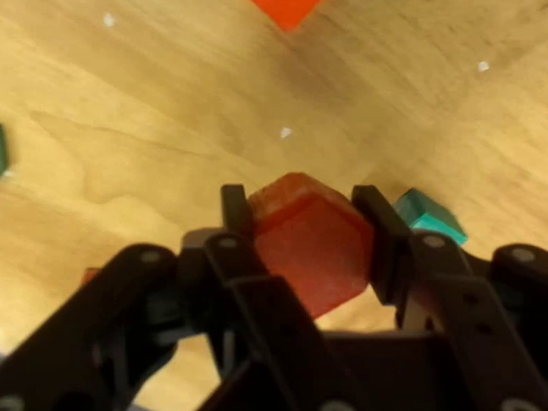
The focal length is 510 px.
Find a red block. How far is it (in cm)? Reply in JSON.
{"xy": [313, 234], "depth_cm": 15.1}
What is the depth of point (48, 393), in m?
0.080
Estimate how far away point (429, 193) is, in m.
0.287
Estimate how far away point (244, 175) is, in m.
0.283
